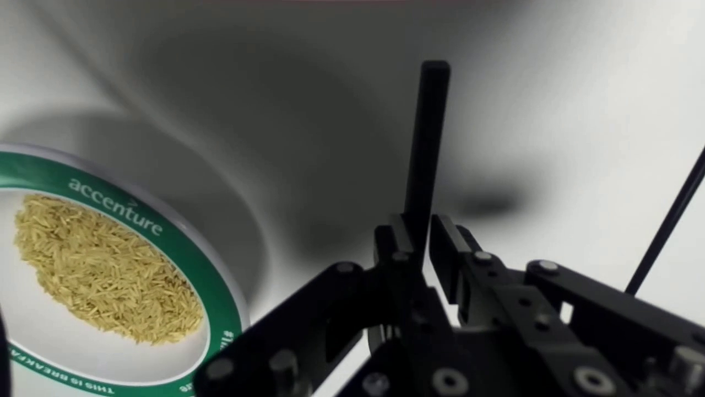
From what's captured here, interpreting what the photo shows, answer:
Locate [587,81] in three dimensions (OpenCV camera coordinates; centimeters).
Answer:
(9.7, -4.7, 15.1)

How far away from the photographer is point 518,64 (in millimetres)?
151

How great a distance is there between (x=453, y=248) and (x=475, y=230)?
0.068 metres

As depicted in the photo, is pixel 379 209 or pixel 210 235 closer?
pixel 379 209

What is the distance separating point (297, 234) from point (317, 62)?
0.304 ft

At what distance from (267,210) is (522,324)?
144 mm

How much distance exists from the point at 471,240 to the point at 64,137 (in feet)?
0.661

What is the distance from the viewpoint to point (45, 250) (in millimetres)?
208

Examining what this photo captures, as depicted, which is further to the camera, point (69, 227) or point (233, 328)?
point (69, 227)

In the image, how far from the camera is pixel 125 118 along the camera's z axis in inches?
7.16

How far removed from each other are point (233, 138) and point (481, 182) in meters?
0.121

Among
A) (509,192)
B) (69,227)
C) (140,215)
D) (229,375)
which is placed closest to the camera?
(229,375)

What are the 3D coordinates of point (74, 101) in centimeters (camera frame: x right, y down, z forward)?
(-13.0, -4.6, 18.0)

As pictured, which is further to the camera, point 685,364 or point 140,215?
point 140,215

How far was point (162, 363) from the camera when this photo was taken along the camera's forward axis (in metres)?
0.221

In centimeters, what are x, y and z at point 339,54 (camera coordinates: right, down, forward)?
(-0.3, -6.0, 15.6)

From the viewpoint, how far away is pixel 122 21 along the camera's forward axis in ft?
0.519

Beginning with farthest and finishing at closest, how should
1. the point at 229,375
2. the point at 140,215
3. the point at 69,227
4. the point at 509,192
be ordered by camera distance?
1. the point at 69,227
2. the point at 509,192
3. the point at 140,215
4. the point at 229,375

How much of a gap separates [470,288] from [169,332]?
0.184 m

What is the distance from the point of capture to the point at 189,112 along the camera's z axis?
0.581 feet

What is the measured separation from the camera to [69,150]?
195mm

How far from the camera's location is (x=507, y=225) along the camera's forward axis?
0.626 feet

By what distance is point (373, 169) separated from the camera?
0.598 ft
